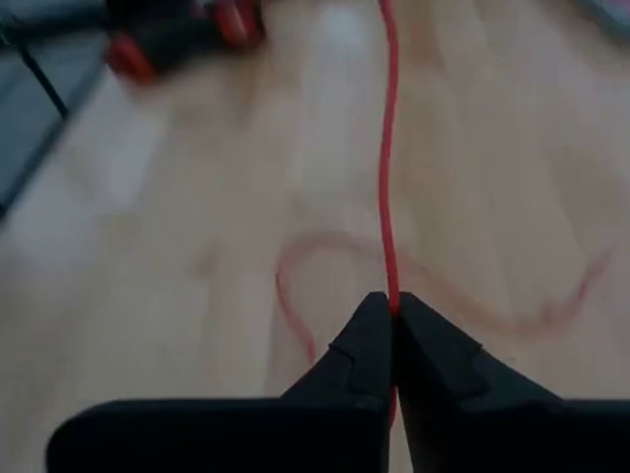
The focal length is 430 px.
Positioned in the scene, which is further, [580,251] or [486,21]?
[486,21]

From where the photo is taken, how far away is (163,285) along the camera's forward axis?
0.910ft

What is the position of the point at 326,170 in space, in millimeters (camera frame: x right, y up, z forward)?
(9, 47, 307)

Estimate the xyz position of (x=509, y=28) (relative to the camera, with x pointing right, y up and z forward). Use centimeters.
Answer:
(17.3, 18.5, 36.4)

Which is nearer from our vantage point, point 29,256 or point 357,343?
point 357,343

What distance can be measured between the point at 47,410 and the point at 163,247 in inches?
4.43

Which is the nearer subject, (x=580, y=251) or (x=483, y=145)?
(x=580, y=251)

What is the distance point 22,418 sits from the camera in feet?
0.797

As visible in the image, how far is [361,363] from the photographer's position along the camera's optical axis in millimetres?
67

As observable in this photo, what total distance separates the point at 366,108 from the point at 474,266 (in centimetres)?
17.2

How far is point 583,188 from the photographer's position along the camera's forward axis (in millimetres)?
239

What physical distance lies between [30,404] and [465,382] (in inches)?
10.54

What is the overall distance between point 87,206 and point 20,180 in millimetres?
100

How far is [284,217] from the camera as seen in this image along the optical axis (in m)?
0.288

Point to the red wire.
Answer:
[390, 260]

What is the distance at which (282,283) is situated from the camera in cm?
25.4

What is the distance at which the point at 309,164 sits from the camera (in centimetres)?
31.6

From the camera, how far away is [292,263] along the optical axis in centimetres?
26.2
